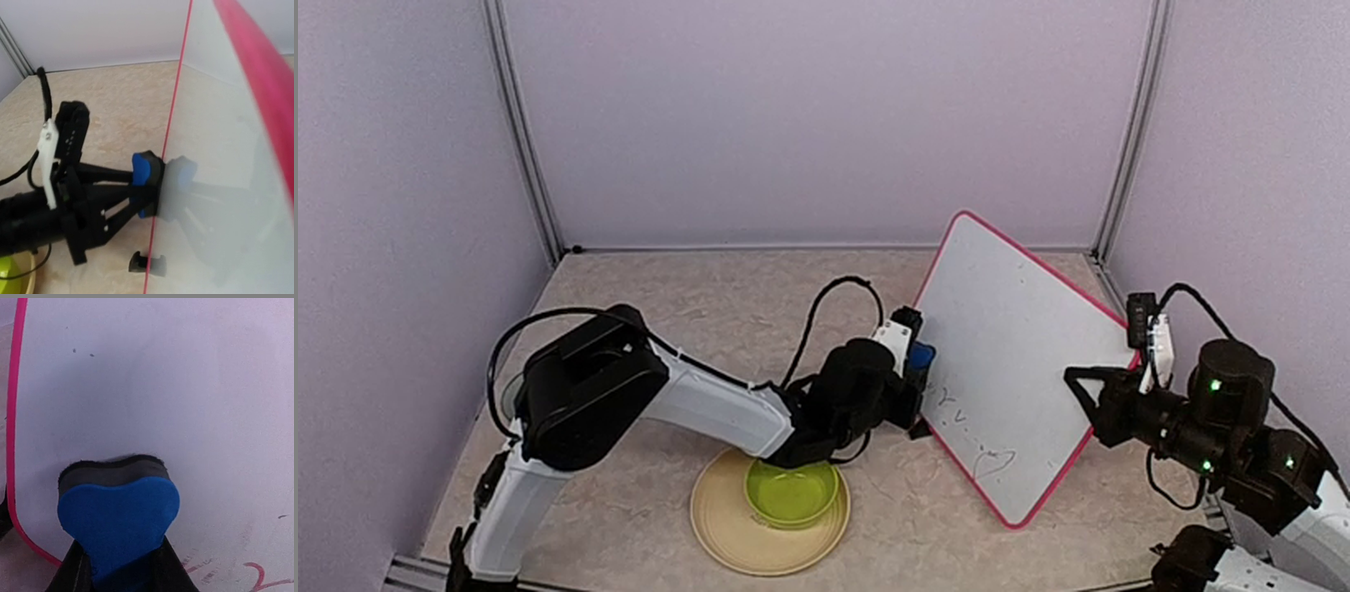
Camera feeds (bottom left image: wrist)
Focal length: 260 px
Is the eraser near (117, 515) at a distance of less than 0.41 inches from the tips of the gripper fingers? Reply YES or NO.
NO
